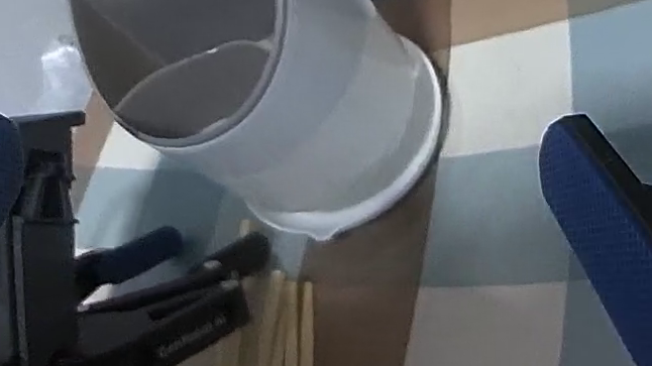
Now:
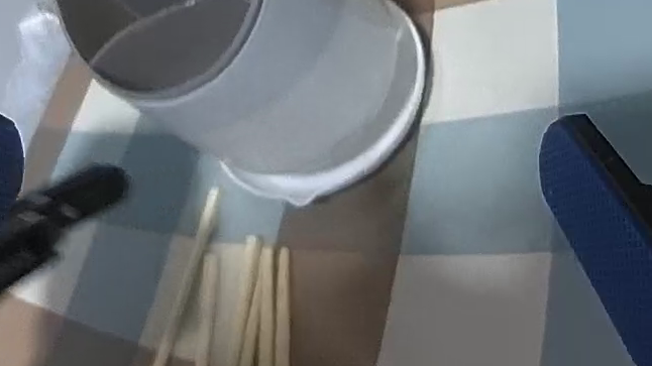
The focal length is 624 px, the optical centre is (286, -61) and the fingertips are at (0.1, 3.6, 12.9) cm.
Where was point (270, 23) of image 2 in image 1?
[290, 69]
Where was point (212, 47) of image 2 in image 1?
[234, 94]
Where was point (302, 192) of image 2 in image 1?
[324, 227]
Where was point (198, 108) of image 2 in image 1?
[222, 152]
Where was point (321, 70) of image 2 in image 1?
[341, 111]
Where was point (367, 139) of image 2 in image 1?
[387, 175]
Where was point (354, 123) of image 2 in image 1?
[374, 159]
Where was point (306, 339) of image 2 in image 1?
out of view
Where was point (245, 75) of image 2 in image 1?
[267, 119]
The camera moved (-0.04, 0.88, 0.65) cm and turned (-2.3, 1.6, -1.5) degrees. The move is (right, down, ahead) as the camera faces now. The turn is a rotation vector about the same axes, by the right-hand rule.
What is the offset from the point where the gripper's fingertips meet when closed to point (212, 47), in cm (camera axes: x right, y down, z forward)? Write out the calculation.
In image 1: (234, 94)
Lens distortion: too large to triangulate
Estimated depth ≈ 22.5 cm
Right of the camera = (x − centre x) × depth ÷ focal length = (212 − 286) × 22.5 ÷ 624 = -2.7 cm
Down from the camera = (y − centre y) × depth ÷ focal length = (47 − (-61)) × 22.5 ÷ 624 = 3.9 cm
Offset = (right, down, depth) − fingertips = (-2.7, 3.9, 22.5) − (0.1, 3.6, 12.9) = (-2.8, 0.3, 9.6) cm
Between the fingers? no
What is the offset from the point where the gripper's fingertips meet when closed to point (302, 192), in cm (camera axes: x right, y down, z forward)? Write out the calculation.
In image 1: (324, 227)
Lens distortion: too large to triangulate
Estimated depth ≈ 25.7 cm
Right of the camera ≈ 0.7 cm
Down from the camera ≈ 11.1 cm
Offset = (right, down, depth) − fingertips = (0.7, 11.1, 25.7) − (0.1, 3.6, 12.9) = (0.6, 7.5, 12.8) cm
Between the fingers? no
